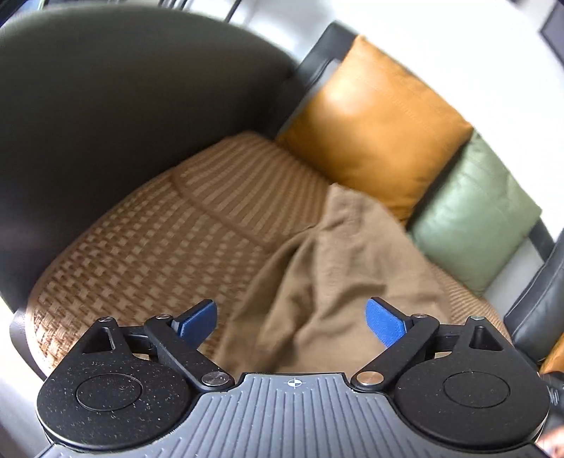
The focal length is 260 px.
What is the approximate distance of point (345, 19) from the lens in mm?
625

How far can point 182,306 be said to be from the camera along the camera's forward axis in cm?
22.4

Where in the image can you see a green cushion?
(476, 215)

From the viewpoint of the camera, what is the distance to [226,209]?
1.150 ft

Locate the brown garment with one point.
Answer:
[338, 275]

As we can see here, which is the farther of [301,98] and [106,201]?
[301,98]

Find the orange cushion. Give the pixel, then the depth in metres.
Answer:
(374, 123), 0.581 metres

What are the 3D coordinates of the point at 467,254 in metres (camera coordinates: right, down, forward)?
(0.517, 0.047, 0.639)

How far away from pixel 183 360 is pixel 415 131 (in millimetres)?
663

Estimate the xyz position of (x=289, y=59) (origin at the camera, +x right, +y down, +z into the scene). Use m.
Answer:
(-0.001, -0.511, 0.624)

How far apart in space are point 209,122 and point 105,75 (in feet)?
0.870

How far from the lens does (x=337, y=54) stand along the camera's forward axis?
614mm

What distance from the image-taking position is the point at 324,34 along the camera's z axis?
0.617 meters

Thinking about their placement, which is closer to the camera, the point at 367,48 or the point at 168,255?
the point at 168,255

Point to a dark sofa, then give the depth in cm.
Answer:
[106, 106], 19.8 cm

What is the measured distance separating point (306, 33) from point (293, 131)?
1.311 feet

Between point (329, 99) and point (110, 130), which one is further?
point (329, 99)

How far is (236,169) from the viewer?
443 millimetres

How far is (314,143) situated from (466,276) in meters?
0.601

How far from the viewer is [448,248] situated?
2.115ft

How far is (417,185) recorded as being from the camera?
600 mm
